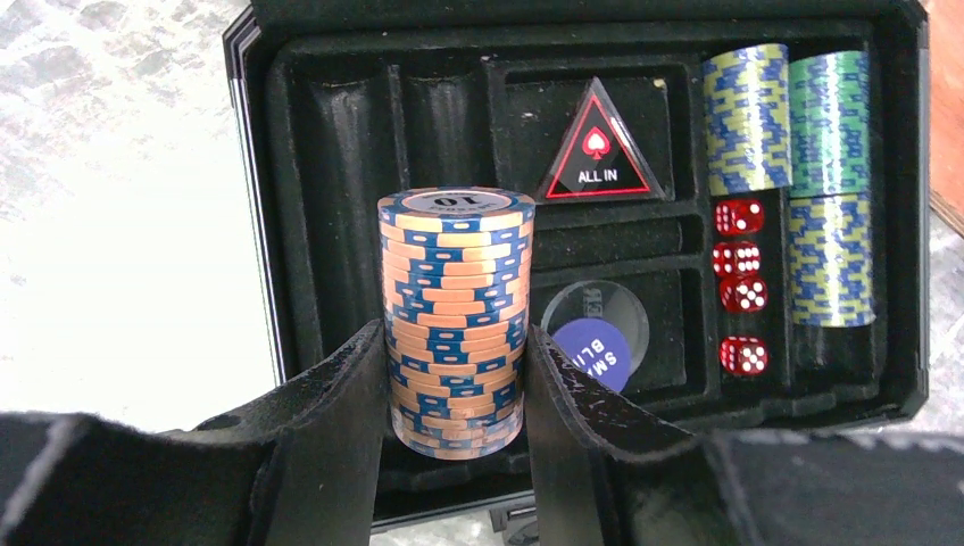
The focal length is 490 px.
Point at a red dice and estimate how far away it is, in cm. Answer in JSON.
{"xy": [738, 211], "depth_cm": 25.3}
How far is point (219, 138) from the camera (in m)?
0.228
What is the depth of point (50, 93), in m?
0.215
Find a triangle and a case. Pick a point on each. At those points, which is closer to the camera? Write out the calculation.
Triangle: at (600, 171), depth: about 24.8 cm
Case: at (396, 96), depth: about 21.5 cm
Compare the depths: 21.5 < 24.8
Answer: case
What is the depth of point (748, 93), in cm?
22.9
